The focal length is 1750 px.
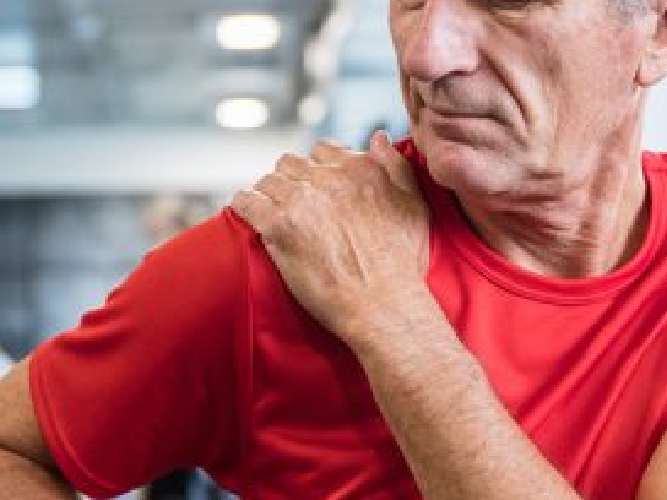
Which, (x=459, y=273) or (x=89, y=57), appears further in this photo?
(x=89, y=57)

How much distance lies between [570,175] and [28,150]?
17.0 m

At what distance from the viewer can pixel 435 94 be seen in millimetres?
1032

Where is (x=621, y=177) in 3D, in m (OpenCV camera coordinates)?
(0.18, -0.05, 1.13)

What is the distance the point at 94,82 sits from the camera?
14.9m

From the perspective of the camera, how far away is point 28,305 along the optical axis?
17.6 m

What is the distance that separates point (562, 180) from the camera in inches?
42.4

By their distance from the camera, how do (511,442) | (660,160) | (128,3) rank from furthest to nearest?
1. (128,3)
2. (660,160)
3. (511,442)

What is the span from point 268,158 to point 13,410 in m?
17.1

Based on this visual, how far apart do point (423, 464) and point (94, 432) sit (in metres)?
0.25

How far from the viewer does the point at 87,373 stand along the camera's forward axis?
43.1 inches

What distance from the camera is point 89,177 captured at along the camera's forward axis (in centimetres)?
1767

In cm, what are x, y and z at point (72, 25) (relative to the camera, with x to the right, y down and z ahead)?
(-185, -159, 1229)

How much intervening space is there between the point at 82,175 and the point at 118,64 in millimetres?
3670

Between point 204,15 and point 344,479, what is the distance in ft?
37.0

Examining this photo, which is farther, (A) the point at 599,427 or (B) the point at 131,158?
(B) the point at 131,158

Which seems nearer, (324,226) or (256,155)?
(324,226)

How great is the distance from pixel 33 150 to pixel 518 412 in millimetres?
16998

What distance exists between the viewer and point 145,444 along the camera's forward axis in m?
1.11

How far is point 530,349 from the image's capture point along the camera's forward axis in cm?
107

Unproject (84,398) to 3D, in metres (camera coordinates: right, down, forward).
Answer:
(-0.16, 0.09, 1.10)

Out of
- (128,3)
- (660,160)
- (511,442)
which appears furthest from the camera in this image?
(128,3)

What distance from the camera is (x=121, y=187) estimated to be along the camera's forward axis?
17.7 meters
